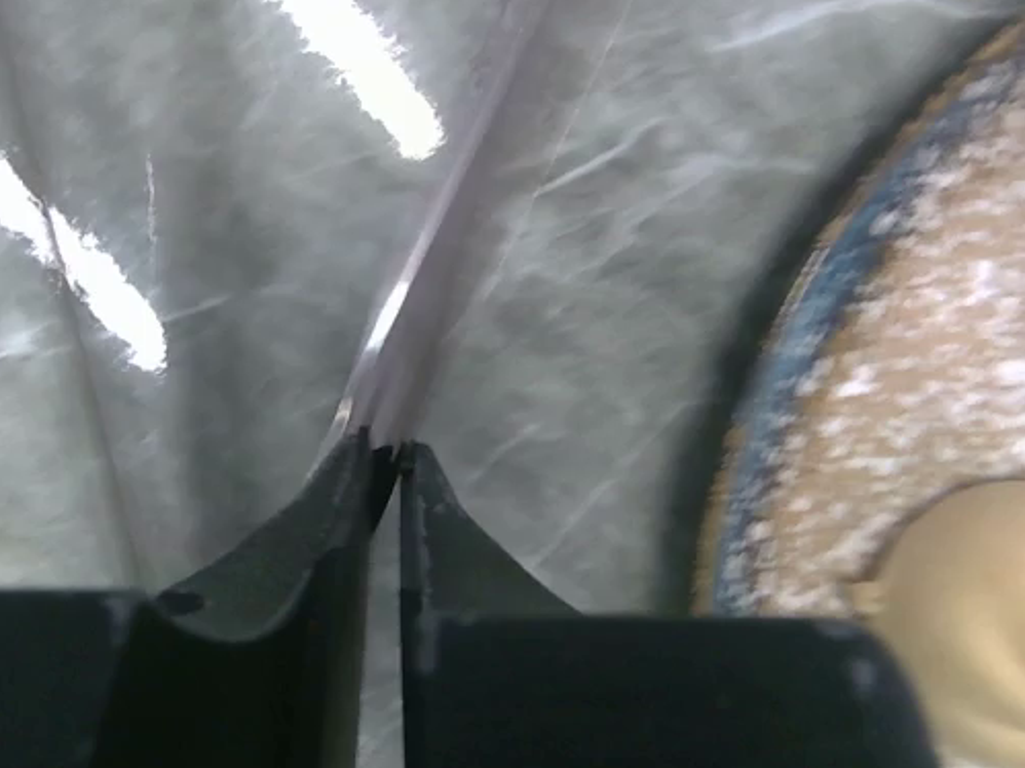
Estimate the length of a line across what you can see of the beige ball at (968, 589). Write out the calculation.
Physical span ≈ 5.3 cm
Edge pixels: (968, 489), (968, 758)
Span in pixels = 758 - 489 = 269 px
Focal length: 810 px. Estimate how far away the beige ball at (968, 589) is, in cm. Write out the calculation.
Depth = focal length · physical span / span in pixels = 810 · 5.3 / 269 = 16.0 cm
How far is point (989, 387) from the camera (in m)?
0.167
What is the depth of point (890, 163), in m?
0.145
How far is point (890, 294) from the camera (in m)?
0.156
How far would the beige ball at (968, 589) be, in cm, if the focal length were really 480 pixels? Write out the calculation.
Depth = focal length · physical span / span in pixels = 480 · 5.3 / 269 = 9.5 cm
